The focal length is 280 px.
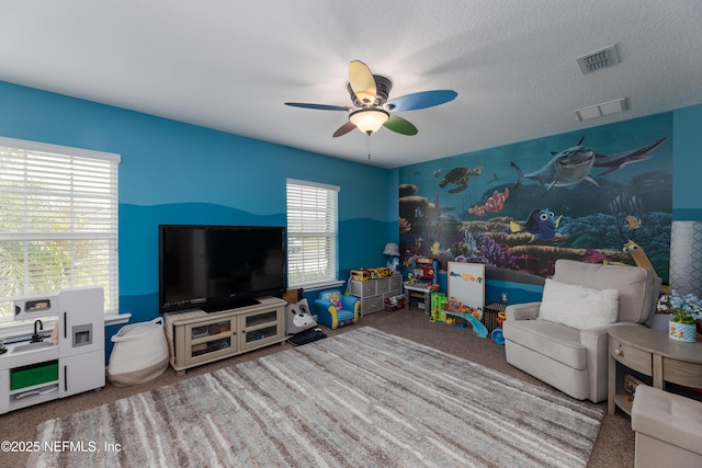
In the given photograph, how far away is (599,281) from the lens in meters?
2.66

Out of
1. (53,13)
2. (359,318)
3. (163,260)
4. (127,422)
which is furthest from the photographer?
(359,318)

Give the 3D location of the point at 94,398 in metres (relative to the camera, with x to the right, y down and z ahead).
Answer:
(-2.07, 1.33, 2.30)

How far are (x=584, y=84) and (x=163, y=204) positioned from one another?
13.3ft

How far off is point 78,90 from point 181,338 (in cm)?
235

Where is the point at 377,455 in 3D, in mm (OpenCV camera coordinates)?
(162, 1333, 1711)

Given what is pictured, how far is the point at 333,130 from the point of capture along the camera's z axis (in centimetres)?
338

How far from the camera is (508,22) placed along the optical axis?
1.64 metres

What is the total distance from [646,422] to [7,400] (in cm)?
403

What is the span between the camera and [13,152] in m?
2.36

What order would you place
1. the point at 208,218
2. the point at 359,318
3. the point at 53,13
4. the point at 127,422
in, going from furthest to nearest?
the point at 359,318 > the point at 208,218 > the point at 127,422 > the point at 53,13

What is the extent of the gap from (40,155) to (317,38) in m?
2.63

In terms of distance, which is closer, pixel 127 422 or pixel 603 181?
pixel 127 422

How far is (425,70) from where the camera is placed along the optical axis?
211cm

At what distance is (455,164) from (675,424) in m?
3.75

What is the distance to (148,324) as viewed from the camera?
280 centimetres

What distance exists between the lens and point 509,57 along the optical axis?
6.50ft

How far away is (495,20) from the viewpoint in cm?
162

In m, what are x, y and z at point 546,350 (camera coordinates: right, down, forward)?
(1.67, 0.99, 2.42)

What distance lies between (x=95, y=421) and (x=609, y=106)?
501cm

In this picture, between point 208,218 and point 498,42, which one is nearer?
point 498,42

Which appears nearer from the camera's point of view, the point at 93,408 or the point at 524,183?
the point at 93,408

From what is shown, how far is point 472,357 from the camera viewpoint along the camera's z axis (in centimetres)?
302
